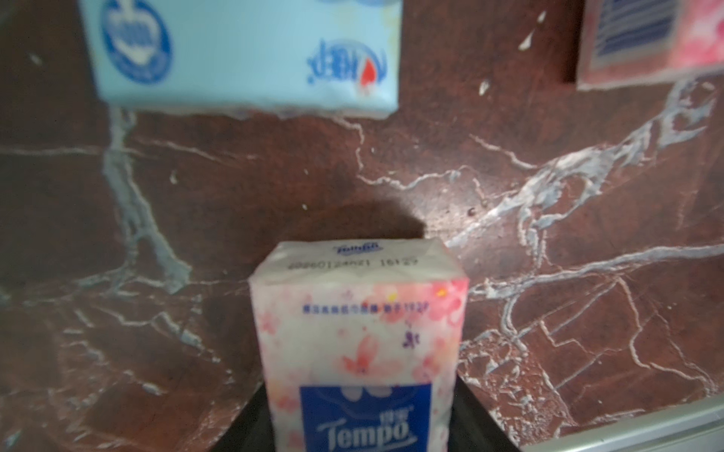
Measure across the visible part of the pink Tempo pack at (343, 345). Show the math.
Actual size ~ 4.9 cm
Edges: (259, 345), (459, 345)
Apparent size = 459 - 259 = 200 px
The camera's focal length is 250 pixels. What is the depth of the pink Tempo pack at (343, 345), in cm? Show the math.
Distance = focal length * actual size / apparent size = 250 * 4.9 / 200 = 6.1 cm
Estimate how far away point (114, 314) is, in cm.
8.2
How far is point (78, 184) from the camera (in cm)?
6.8
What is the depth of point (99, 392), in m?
0.09
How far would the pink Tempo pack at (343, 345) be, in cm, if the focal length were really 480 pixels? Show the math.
Distance = focal length * actual size / apparent size = 480 * 4.9 / 200 = 11.8 cm
